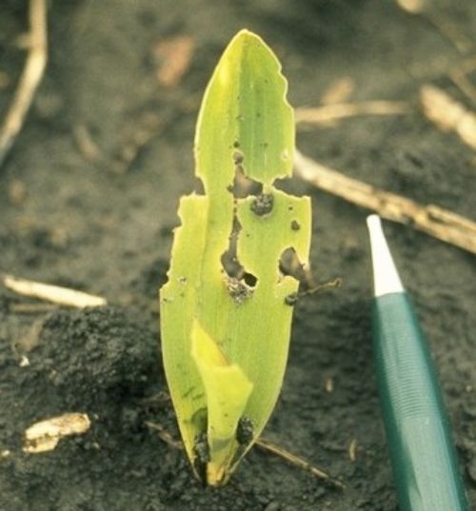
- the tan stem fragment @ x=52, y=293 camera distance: 23.2 cm
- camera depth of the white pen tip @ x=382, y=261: 21.7 cm
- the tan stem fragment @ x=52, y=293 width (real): 0.3 cm
